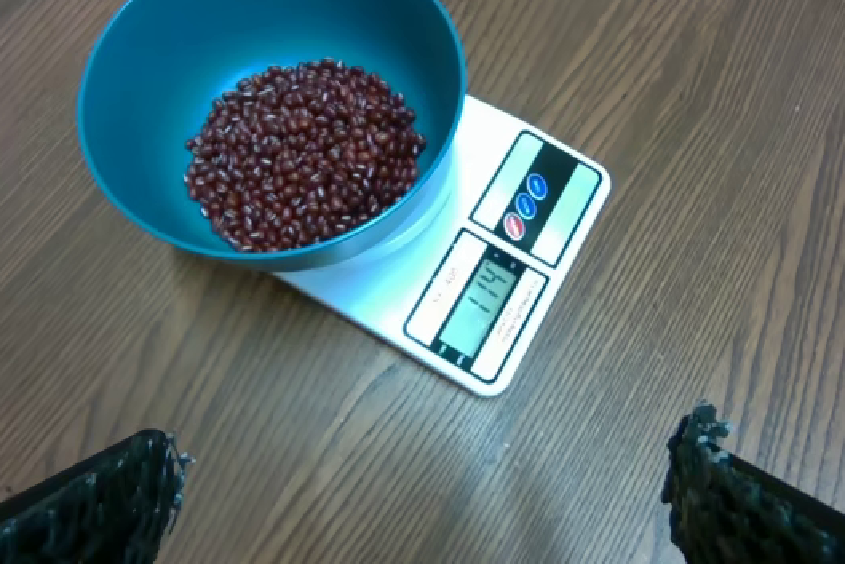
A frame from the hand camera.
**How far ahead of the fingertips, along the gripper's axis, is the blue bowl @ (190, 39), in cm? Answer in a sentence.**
Counting only the direction the gripper points, the blue bowl @ (190, 39) is ahead of the jaw tips by 22.1 cm.

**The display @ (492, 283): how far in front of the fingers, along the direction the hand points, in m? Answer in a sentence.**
Along the tool axis, the display @ (492, 283) sits beyond the tool tip by 0.180 m.

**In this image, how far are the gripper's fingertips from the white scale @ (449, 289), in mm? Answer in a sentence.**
The straight-line distance between the gripper tips and the white scale @ (449, 289) is 184 mm.

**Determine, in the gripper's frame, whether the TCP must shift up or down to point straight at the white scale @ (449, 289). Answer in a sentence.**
For pointing at the white scale @ (449, 289), the required vertical shift in gripper coordinates is down.

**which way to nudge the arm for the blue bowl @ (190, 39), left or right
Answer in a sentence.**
The lateral correction needed for the blue bowl @ (190, 39) is to the left.

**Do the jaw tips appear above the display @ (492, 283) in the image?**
No.

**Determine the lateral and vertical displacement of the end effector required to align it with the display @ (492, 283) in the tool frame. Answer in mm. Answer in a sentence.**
In the end effector's frame, pointing the fingers straight at the display @ (492, 283) calls for a shift of 35 mm right and 54 mm down.

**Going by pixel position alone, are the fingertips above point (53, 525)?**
Yes.

